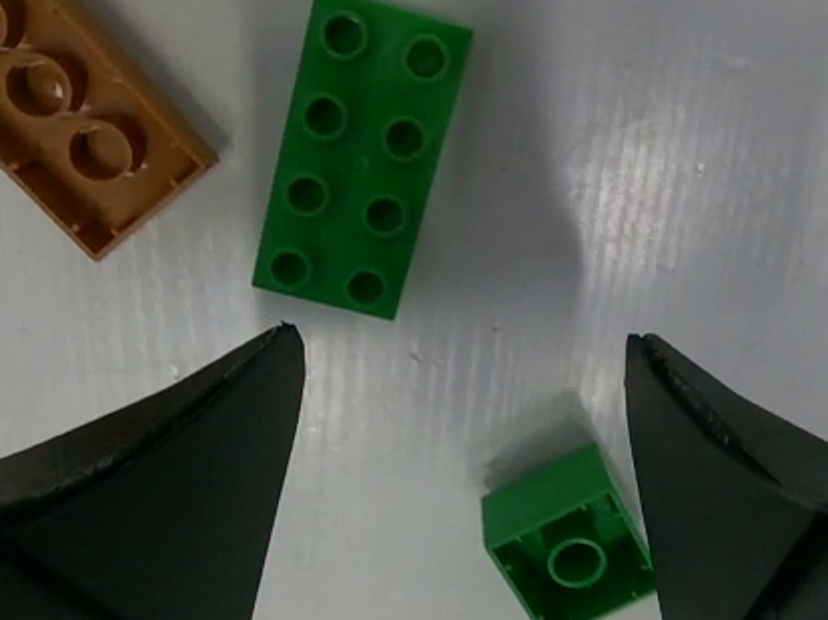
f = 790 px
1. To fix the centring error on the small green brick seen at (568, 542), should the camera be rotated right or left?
right
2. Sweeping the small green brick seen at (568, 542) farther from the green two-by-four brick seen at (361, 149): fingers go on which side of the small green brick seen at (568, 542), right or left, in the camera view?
left
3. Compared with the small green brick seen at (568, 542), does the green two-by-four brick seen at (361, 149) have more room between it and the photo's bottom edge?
yes
